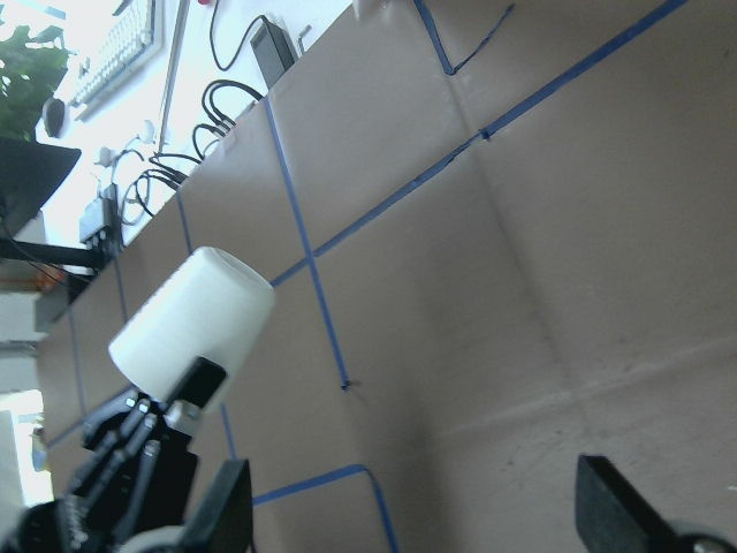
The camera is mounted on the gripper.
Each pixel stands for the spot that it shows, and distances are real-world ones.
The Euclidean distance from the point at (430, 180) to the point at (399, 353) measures 17cm.
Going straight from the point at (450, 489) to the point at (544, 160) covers 30cm.
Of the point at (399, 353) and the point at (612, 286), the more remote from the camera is the point at (399, 353).
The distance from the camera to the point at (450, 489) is 49cm.
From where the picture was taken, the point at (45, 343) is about 122cm away.
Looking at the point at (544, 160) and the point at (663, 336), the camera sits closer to the point at (663, 336).
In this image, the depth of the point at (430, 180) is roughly 52cm.
